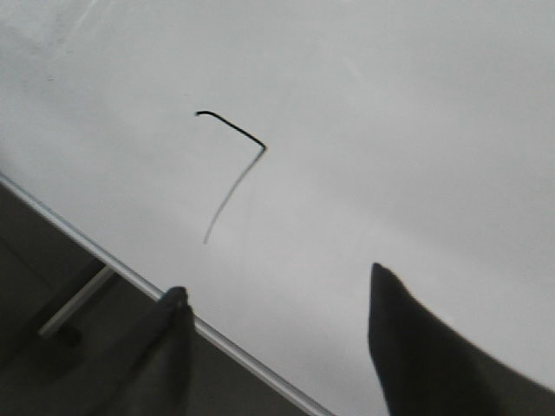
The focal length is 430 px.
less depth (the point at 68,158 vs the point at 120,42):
The point at 120,42
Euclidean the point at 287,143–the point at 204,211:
5.0 inches
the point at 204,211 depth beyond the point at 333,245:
3.2 inches
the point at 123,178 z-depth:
19.5 inches
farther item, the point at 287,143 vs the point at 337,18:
The point at 287,143
